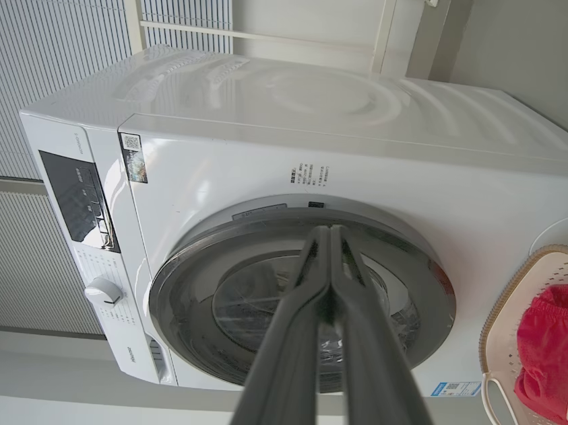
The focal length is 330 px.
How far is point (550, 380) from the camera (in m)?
0.41
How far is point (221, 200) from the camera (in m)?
0.45
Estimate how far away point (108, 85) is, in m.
0.53
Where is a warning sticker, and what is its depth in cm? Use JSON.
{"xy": [309, 175], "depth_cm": 42.5}
